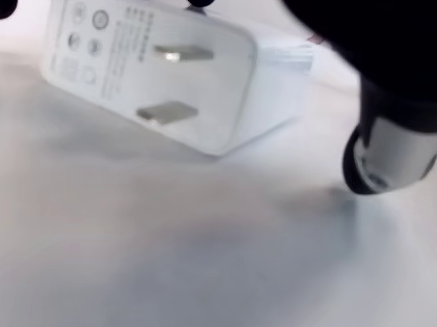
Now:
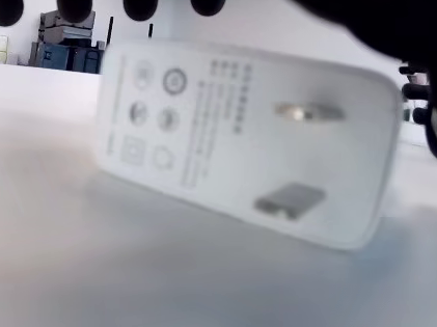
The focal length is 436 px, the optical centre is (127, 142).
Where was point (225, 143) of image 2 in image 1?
moved
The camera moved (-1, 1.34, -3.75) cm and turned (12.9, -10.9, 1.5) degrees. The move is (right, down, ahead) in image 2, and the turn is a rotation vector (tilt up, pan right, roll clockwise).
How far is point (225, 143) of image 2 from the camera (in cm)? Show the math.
Same point in image 1: it moved, so can't triangulate
Depth by eye ≈ 6.4 cm
